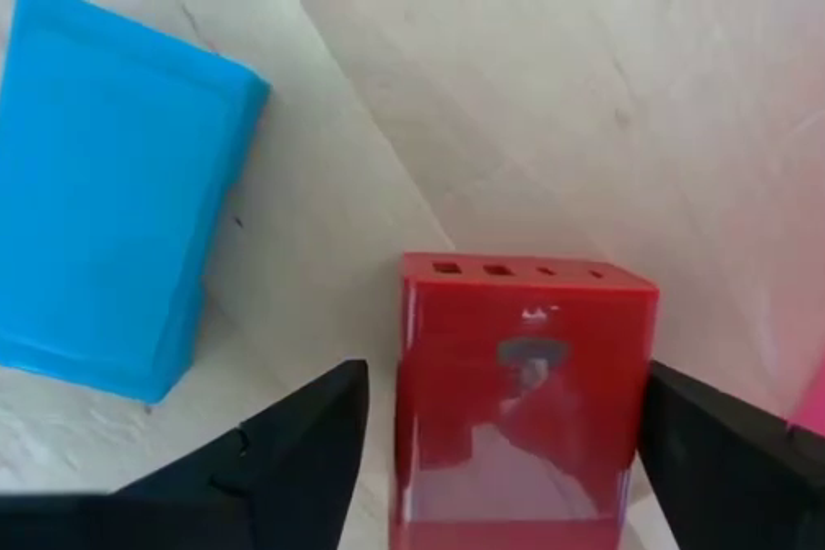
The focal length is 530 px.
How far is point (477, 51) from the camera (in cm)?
10.2
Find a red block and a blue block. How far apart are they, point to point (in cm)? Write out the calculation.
Red block: pixel (522, 393), depth ≈ 9.2 cm
Blue block: pixel (99, 203), depth ≈ 8.6 cm
Gap in the image plane ≈ 7.7 cm
Depth gap = 9.2 - 8.6 = 0.6 cm
Distance = sqrt(gap in the image plane^2 + depth gap^2) = sqrt(7.7^2 + 0.6^2) = 7.7 cm
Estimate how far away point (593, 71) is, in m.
0.105
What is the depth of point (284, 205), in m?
0.105
